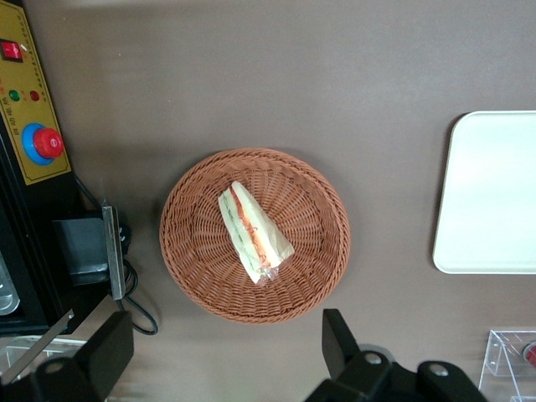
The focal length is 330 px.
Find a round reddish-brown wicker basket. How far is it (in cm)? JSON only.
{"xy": [201, 285], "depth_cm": 54.8}
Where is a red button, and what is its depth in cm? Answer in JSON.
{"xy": [49, 143], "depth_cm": 44.6}
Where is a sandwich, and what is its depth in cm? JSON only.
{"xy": [254, 232], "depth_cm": 45.0}
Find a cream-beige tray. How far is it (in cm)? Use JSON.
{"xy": [494, 193], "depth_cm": 51.1}
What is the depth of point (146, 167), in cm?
52.8
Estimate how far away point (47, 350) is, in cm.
64.0
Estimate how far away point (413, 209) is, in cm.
52.8
